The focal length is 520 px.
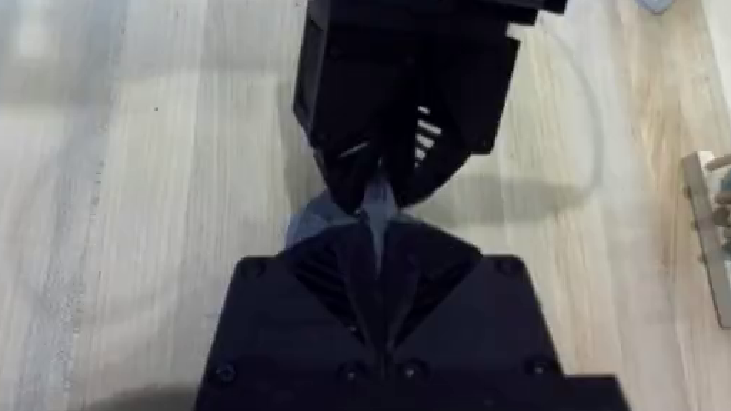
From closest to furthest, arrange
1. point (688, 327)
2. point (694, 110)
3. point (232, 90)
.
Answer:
point (232, 90), point (688, 327), point (694, 110)

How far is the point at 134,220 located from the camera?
28.7 centimetres

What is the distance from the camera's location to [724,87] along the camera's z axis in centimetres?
42.5

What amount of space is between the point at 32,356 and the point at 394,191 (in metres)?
0.19

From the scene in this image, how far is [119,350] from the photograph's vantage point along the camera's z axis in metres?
0.27

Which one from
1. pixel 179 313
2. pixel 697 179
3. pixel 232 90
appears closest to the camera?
pixel 179 313

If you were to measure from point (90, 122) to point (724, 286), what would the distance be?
0.42 meters

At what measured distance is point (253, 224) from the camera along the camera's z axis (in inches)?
11.88

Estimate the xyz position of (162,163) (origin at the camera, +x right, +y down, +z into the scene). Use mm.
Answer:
(-115, -24, 298)

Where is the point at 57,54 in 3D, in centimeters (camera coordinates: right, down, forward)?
(-17.7, -8.7, 30.1)

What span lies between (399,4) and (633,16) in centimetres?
32.5

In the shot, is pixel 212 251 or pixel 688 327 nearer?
pixel 212 251

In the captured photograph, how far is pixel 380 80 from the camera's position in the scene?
0.674 ft

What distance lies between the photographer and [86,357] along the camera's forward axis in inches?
10.43

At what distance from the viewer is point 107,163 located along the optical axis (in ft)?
0.96

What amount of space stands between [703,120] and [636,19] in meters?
0.10

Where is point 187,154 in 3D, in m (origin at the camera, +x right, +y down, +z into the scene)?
(-0.103, -0.029, 0.303)

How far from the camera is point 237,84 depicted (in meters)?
0.32

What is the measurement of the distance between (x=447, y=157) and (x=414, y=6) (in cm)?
7.5

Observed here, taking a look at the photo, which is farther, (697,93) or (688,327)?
(697,93)

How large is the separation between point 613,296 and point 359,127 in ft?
0.76

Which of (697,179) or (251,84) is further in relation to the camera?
(697,179)

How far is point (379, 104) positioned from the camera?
0.21m
